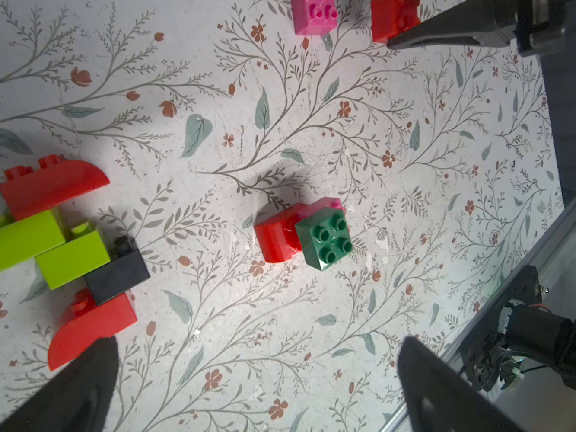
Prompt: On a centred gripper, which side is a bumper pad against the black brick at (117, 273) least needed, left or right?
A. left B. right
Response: B.

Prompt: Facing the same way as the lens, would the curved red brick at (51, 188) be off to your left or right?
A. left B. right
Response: A.

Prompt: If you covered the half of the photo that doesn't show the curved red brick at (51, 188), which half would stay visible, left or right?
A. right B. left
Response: B.

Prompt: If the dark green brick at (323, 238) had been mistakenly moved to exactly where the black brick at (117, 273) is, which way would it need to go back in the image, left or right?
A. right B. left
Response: A.

